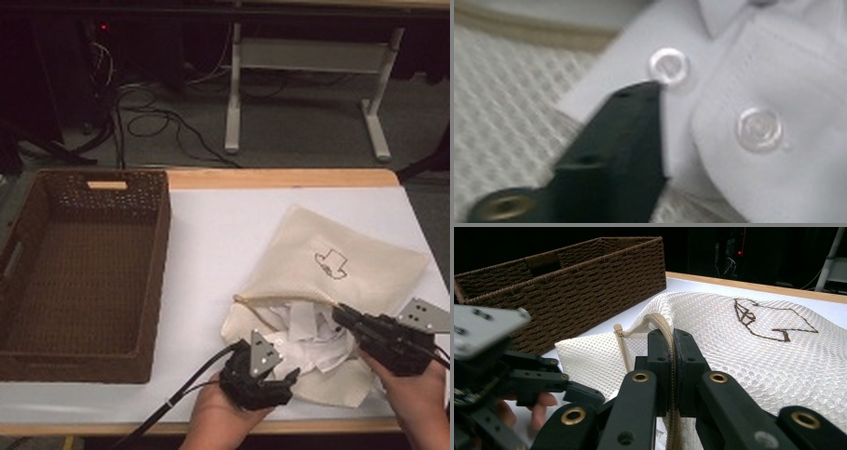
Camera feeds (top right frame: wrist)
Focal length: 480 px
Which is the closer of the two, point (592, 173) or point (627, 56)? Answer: point (592, 173)
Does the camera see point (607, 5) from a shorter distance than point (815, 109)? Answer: no
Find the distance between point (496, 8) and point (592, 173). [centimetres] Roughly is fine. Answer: 11 cm
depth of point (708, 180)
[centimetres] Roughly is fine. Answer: 13 cm
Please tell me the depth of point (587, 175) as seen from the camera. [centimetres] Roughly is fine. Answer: 7 cm
